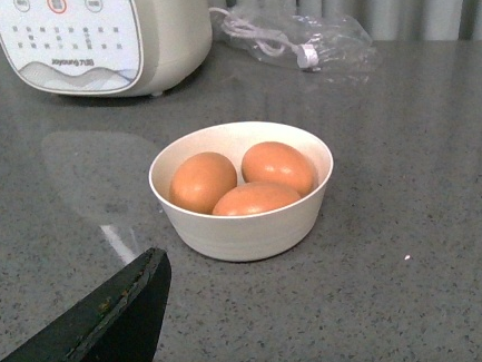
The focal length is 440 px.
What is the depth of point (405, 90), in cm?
51.4
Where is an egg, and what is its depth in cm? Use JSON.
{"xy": [276, 162], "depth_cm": 29.7}
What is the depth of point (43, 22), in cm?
41.8
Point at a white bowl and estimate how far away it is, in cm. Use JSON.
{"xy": [234, 238], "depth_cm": 24.8}
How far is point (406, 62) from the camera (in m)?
0.60
